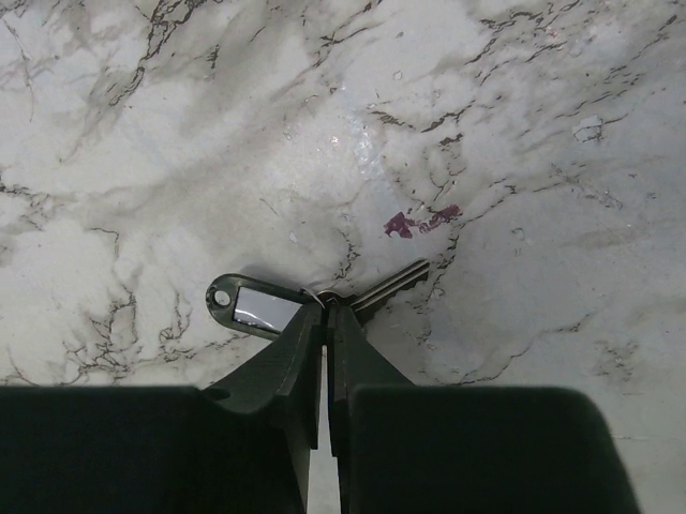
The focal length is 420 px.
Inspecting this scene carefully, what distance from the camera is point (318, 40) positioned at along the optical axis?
0.434ft

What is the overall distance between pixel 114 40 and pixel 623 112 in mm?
170

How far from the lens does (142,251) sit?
17.3 centimetres

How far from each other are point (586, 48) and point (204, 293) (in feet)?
0.505

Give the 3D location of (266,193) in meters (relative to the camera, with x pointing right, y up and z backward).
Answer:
(-0.029, 0.025, -0.151)

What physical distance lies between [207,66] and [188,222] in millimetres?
57

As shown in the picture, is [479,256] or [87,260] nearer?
[479,256]

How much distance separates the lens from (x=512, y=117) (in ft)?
0.405

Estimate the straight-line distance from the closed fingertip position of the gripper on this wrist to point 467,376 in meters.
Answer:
0.055

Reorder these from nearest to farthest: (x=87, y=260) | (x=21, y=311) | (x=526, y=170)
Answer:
1. (x=526, y=170)
2. (x=87, y=260)
3. (x=21, y=311)

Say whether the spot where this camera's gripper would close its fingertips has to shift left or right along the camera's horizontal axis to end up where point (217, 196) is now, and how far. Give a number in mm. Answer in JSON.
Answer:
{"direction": "left", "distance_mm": 42}

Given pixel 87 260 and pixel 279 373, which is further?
pixel 87 260

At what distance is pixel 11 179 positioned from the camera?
18.2 centimetres

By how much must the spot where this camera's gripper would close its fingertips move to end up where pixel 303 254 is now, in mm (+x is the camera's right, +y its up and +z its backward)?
(-9, 22, -5)

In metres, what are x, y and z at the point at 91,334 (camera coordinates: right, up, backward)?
(-0.119, -0.034, -0.195)

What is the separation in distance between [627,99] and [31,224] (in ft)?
0.760

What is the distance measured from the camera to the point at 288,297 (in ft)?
0.504

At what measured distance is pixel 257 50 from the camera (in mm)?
138

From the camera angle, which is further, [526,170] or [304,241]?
[304,241]

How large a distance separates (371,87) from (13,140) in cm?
15.5

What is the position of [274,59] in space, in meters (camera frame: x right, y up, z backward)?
(-0.024, 0.067, -0.137)

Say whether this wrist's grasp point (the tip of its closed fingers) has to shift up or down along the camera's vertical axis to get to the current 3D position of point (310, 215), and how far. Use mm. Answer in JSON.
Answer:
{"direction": "up", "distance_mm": 35}

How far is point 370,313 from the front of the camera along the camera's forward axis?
15.3cm

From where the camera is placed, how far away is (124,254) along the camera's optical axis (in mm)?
176

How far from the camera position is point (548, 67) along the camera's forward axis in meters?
0.118

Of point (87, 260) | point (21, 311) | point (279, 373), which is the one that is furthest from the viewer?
point (21, 311)

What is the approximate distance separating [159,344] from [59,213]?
0.071 meters
